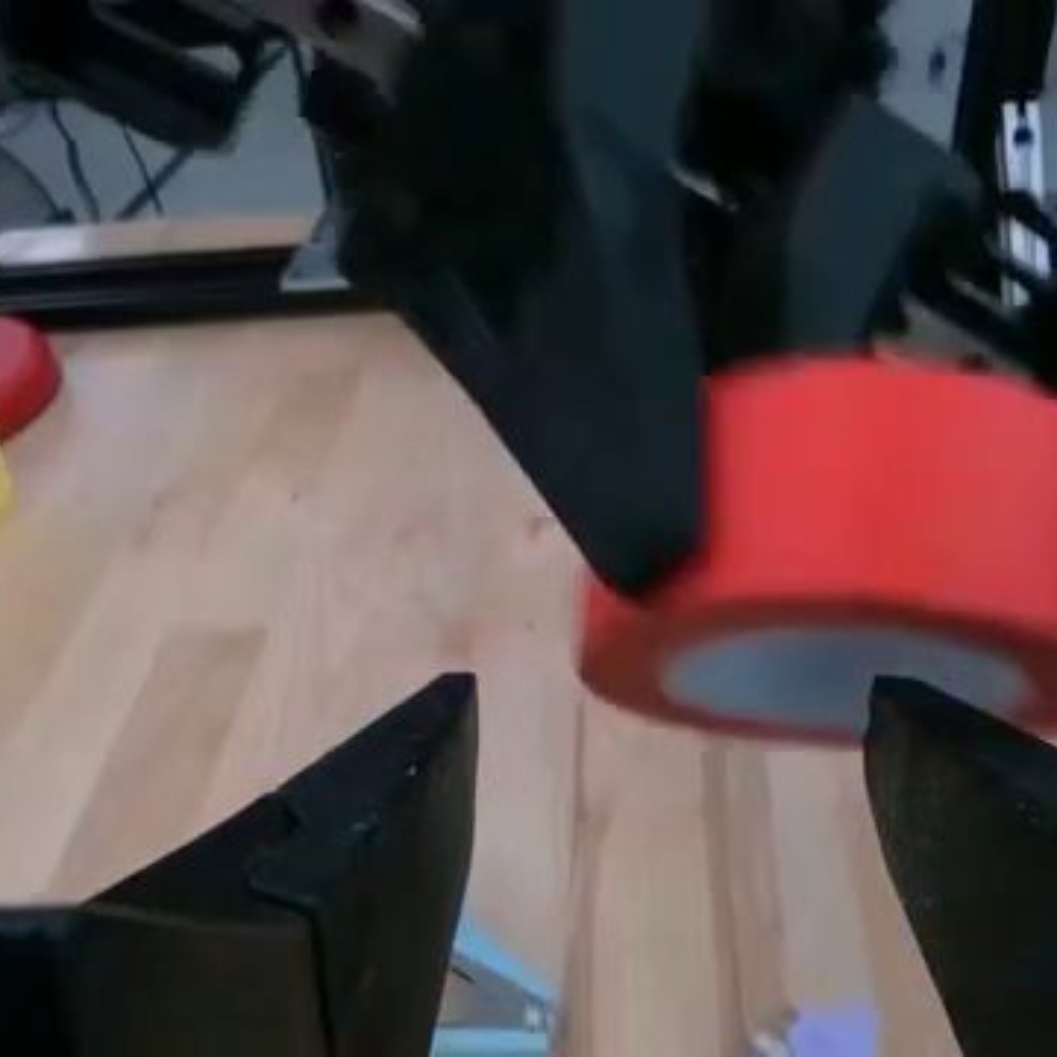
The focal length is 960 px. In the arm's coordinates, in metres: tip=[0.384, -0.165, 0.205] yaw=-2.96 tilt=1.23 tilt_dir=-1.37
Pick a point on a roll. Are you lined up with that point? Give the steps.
Roll: at (850, 550)
Going straight down, the gripper lands at: (664, 704)
Error right in the image ≈ 0.015 m
Error up in the image ≈ -0.010 m, after correcting for the viewing angle (in raw pixels, the point is above the landing spot)
Image right, in the arm's axes = (cos(yaw), sin(yaw)) = (cos(-2.96), sin(-2.96)) = (-0.984, -0.181)
Image up, in the arm's axes = (-sin(yaw), cos(yaw)) = (0.181, -0.984)
Move = error right × image right + error up × image up = 0.015 × (-0.984, -0.181) + (-0.010) × (0.181, -0.984) = (-0.017, 0.007) m
Target = tip + move = (0.384, -0.165) + (-0.017, 0.007) = (0.367, -0.158) m
Distance to move = √((-0.017)² + 0.007²) = 0.018 m
Lined up (within 0.02 m)? 0.018 < 0.02, so yes
